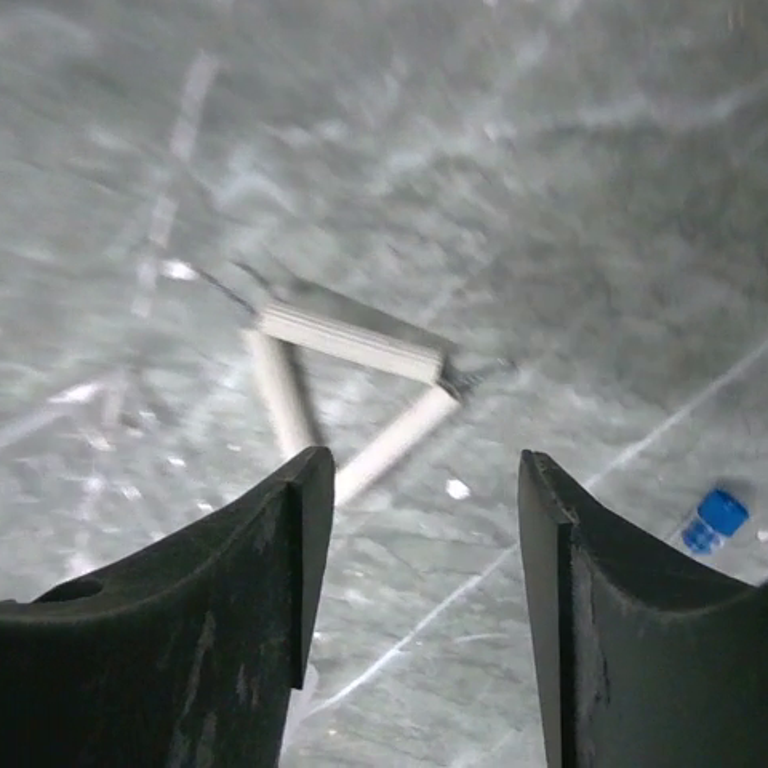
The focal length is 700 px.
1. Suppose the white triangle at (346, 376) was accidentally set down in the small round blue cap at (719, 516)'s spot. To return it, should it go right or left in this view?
Left
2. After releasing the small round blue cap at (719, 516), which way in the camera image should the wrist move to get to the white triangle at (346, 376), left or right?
Left
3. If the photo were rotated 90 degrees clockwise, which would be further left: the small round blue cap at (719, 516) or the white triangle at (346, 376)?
The small round blue cap
